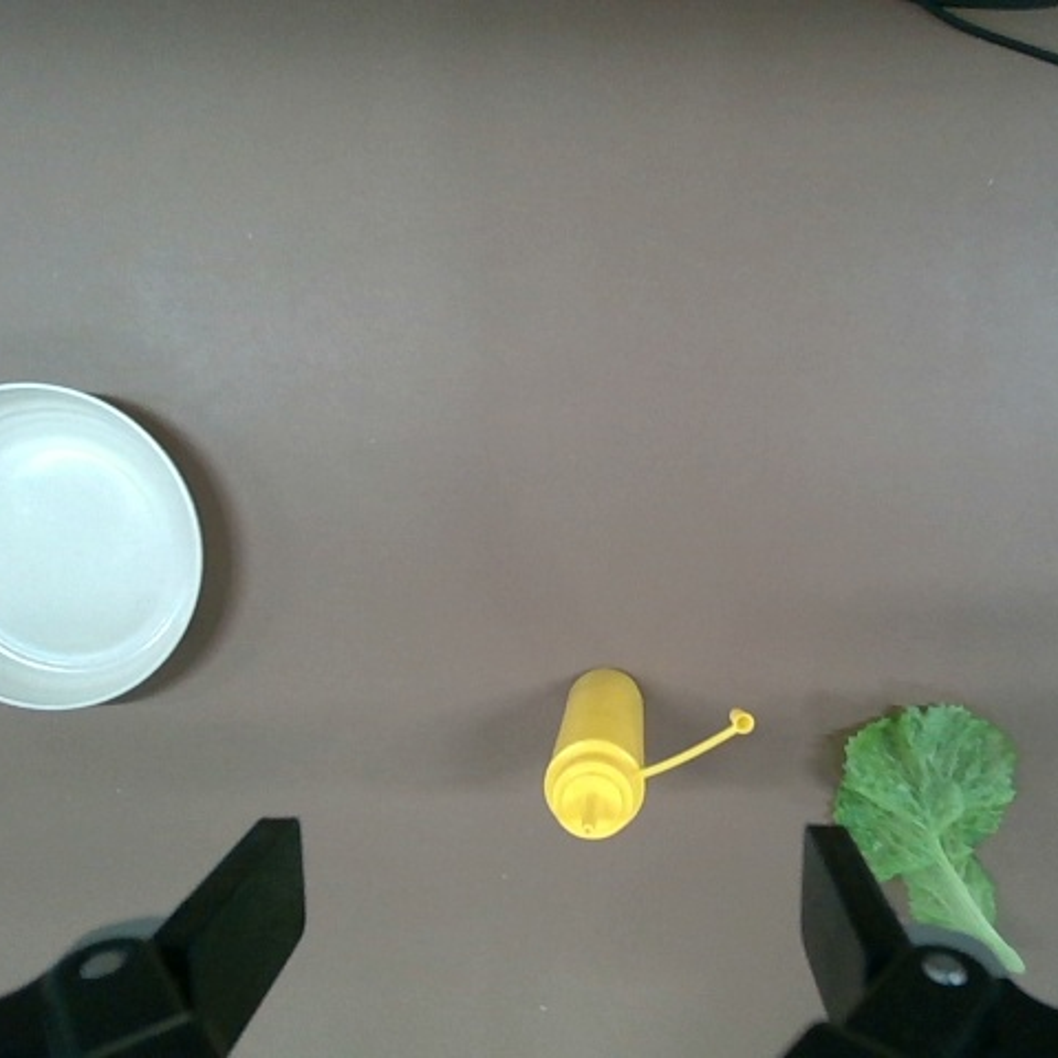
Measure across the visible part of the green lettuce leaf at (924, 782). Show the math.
True size ≈ 13.6 cm
Edges: (922, 706), (929, 922)
Apparent size = √((929 − 922)² + (922 − 706)²) = 216 px
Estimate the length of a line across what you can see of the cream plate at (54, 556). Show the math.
True size ≈ 19.8 cm
Edges: (54, 386), (54, 708)
Apparent size = 708 − 386 = 322 px
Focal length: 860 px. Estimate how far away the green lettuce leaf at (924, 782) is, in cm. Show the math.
Distance = focal length × true size / apparent size = 860 × 13.6 / 216 = 54.1 cm
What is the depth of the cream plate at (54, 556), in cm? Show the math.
Distance = focal length × true size / apparent size = 860 × 19.8 / 322 = 52.9 cm
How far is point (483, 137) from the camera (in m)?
0.501
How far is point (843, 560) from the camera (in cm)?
52.6
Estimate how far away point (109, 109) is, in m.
0.504
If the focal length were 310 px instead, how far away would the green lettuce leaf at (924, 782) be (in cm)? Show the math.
Distance = focal length × true size / apparent size = 310 × 13.6 / 216 = 19.5 cm
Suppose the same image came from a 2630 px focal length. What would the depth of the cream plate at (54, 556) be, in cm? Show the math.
Distance = focal length × true size / apparent size = 2630 × 19.8 / 322 = 161.7 cm
